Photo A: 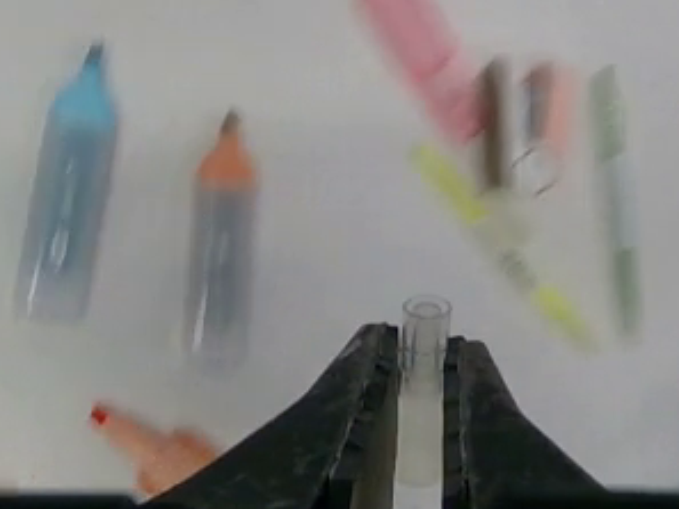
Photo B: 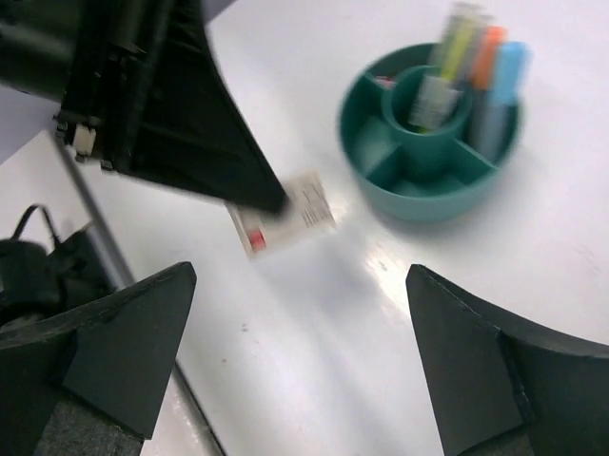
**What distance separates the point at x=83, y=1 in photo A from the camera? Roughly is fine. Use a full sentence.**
The distance between the lens and the point at x=83, y=1 in photo A is 355 millimetres.

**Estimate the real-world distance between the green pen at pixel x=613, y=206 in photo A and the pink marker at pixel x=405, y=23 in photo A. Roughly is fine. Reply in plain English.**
Straight-line distance, the green pen at pixel x=613, y=206 in photo A to the pink marker at pixel x=405, y=23 in photo A: 148 millimetres.

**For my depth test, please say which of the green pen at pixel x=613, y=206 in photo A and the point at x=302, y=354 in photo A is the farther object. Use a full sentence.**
For the green pen at pixel x=613, y=206 in photo A versus the point at x=302, y=354 in photo A, the deeper object is the green pen at pixel x=613, y=206 in photo A.

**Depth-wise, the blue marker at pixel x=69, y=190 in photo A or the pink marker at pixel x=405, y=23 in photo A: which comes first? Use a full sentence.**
Weighing the blue marker at pixel x=69, y=190 in photo A against the pink marker at pixel x=405, y=23 in photo A for camera distance, the nearer is the blue marker.

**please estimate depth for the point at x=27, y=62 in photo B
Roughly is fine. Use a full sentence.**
The point at x=27, y=62 in photo B is at a depth of 146 millimetres.

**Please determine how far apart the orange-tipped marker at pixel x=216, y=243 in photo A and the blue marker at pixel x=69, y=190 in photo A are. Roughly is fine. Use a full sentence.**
The distance of the orange-tipped marker at pixel x=216, y=243 in photo A from the blue marker at pixel x=69, y=190 in photo A is about 57 millimetres.

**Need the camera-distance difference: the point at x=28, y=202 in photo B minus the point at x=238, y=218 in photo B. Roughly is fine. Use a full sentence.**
The additional distance from the camera to the point at x=28, y=202 in photo B, beyond the point at x=238, y=218 in photo B, is 326 millimetres.

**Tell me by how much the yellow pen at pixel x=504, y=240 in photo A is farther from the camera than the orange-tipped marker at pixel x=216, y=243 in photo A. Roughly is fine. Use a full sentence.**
How much farther the yellow pen at pixel x=504, y=240 in photo A is than the orange-tipped marker at pixel x=216, y=243 in photo A from the camera: 64 millimetres.

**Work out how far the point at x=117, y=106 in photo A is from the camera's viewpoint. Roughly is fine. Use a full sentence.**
Looking through the camera, the point at x=117, y=106 in photo A is about 360 millimetres away.

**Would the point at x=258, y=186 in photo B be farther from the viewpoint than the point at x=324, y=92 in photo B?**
No.

